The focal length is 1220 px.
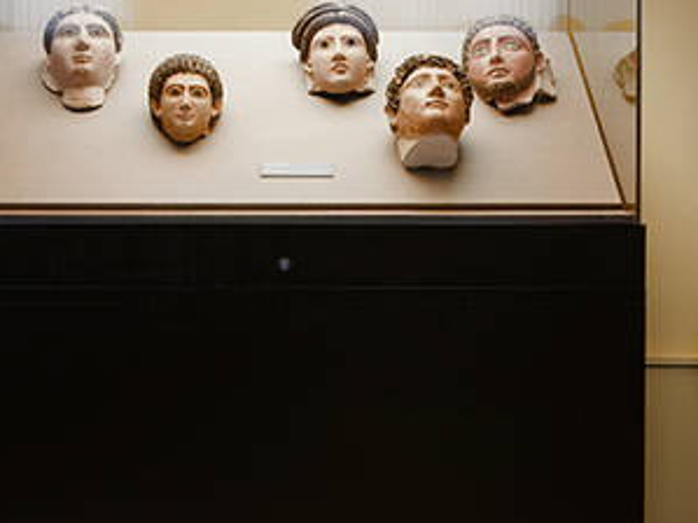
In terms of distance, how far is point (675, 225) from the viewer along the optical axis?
11.0 ft

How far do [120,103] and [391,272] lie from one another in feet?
2.31

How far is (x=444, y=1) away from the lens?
2.80 m

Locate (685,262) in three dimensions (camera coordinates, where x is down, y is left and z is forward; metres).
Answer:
(0.00, -0.94, 3.35)

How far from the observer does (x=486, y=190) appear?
2.51 m

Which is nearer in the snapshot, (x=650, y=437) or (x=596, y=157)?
(x=596, y=157)

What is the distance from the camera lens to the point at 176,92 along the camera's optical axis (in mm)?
2604

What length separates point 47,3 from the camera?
9.14 feet

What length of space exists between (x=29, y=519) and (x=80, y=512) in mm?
105

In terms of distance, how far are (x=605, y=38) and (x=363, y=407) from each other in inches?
37.9

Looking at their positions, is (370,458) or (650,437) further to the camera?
(650,437)

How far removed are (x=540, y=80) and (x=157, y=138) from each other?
84 cm

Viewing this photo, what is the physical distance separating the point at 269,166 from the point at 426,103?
1.15ft

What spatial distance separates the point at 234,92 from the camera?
268cm

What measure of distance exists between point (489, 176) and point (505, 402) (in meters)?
0.47

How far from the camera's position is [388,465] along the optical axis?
2477mm

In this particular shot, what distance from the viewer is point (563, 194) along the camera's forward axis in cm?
250

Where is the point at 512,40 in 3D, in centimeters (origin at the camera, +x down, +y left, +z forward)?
(-49, -36, 270)

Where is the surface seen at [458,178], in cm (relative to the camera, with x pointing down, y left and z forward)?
(-17, -23, 253)

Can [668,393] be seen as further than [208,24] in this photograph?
Yes

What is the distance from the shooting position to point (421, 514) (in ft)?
8.13
